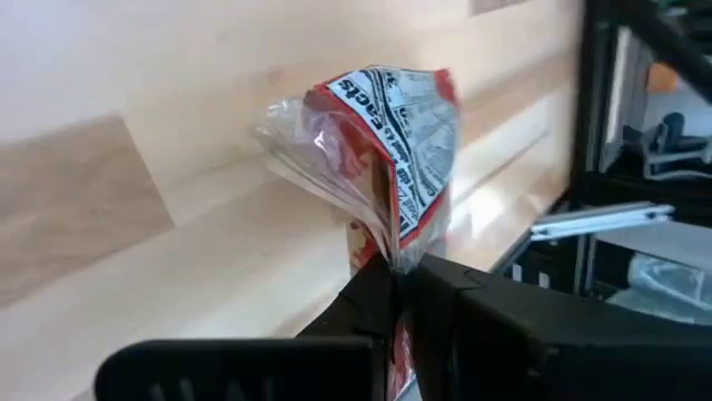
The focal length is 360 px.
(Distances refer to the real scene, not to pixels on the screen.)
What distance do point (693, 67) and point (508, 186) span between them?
20.2cm

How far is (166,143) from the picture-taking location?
13.8 centimetres

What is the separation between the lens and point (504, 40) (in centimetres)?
30.8

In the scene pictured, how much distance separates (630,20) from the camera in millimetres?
367

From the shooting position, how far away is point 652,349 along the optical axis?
3.5cm

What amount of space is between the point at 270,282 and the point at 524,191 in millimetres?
327

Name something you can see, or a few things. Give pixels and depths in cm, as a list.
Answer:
- red bag [383, 145]: 9.7 cm

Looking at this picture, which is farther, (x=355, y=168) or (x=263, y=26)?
(x=263, y=26)

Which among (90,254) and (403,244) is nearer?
(403,244)

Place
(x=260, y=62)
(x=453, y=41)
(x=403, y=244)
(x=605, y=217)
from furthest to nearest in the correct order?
(x=605, y=217) → (x=453, y=41) → (x=260, y=62) → (x=403, y=244)

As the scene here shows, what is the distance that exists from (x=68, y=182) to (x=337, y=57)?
13.2cm

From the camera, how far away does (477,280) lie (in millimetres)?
73

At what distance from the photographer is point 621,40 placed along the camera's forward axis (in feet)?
1.369

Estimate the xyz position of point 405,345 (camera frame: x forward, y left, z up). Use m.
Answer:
(0.086, -0.011, -0.034)

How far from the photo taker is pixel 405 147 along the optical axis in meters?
0.101

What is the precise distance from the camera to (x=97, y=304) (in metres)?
0.132

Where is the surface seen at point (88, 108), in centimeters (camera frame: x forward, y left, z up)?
(11.8, 9.0, 3.2)

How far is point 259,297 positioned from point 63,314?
81mm
